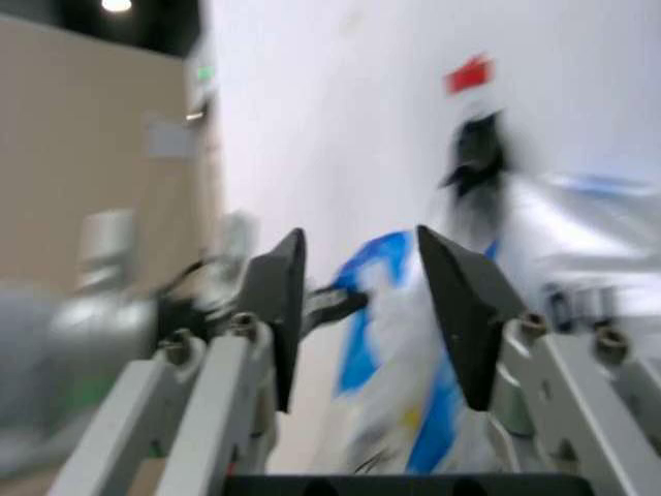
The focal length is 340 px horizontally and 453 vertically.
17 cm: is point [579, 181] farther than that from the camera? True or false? True.
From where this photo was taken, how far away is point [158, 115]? About 219.5 cm.
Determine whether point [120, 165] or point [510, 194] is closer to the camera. Point [510, 194].
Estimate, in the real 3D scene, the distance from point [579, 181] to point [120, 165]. About 221.8 cm.
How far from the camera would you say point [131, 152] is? About 202.9 cm.
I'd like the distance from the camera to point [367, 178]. About 56.6 cm.
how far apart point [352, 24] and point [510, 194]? About 35.8 cm.
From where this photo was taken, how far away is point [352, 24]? About 57.9 cm.
